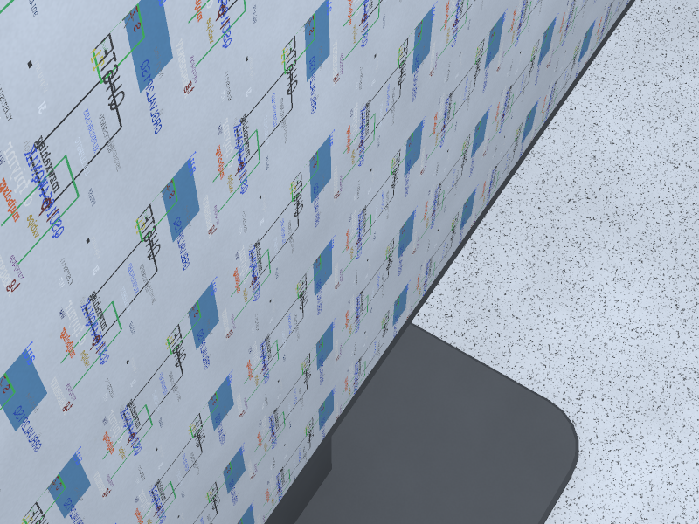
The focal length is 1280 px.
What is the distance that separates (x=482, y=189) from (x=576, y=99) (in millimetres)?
195

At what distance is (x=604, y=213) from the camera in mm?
645

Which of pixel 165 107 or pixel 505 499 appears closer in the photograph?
pixel 165 107

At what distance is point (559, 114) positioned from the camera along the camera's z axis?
67.6 cm

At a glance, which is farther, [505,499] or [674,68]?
[674,68]

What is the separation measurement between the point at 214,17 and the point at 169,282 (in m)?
0.07

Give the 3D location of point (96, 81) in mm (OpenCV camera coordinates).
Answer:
(-41, -30, 209)

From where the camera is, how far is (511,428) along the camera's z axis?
0.57 metres

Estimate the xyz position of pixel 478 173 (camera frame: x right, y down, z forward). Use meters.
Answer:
(0.049, -0.034, 0.487)

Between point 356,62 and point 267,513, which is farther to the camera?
point 267,513

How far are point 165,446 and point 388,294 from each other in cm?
14.7

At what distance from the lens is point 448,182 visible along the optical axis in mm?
453

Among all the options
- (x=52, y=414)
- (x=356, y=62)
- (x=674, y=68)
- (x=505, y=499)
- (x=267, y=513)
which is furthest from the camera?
(x=674, y=68)

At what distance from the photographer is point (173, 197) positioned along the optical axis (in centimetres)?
25.7

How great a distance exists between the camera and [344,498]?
1.830 ft

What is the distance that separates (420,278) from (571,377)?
5.65 inches

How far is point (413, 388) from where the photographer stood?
58.4 cm

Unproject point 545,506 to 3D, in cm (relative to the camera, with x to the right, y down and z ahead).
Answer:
(8.5, 10.6, 55.6)

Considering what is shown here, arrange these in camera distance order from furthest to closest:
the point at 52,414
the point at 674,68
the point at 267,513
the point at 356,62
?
the point at 674,68 → the point at 267,513 → the point at 356,62 → the point at 52,414

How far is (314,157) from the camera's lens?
31.8 cm

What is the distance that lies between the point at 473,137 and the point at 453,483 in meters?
0.18

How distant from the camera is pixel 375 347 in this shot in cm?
47.7

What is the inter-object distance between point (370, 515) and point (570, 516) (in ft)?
0.29
